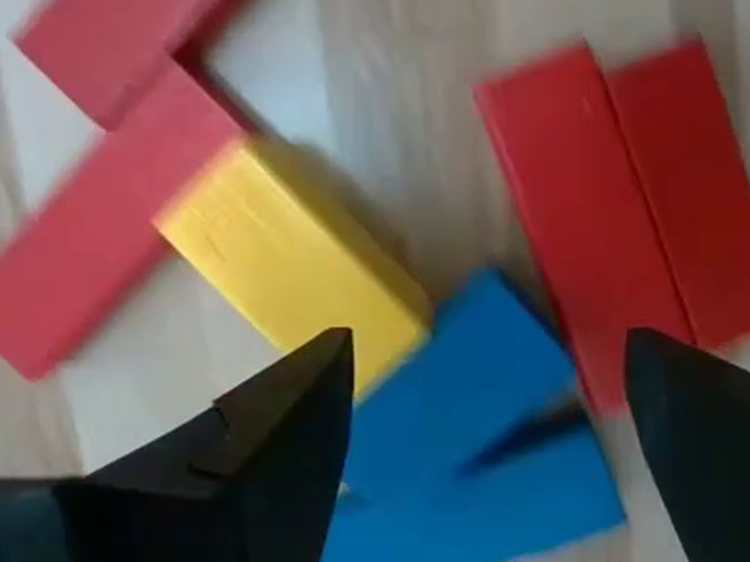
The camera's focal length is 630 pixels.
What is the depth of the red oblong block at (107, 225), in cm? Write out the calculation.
Real size ≈ 2.9 cm
Opposite edges: (62, 185), (151, 265)
Size in pixels = √((151 − 62)² + (265 − 185)²) = 120 px
Depth = focal length × real size ÷ size in pixels = 630 × 2.9 ÷ 120 = 15.2 cm
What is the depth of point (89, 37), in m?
0.147
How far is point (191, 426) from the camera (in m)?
0.068
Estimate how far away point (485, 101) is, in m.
0.147
